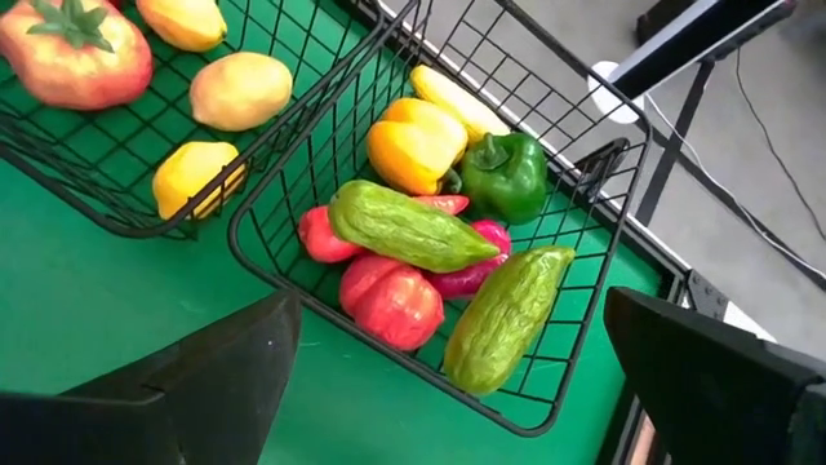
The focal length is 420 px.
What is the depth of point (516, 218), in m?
0.37
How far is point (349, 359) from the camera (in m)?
0.34
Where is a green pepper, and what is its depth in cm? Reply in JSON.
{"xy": [505, 177], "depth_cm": 34.9}
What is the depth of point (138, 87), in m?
0.31
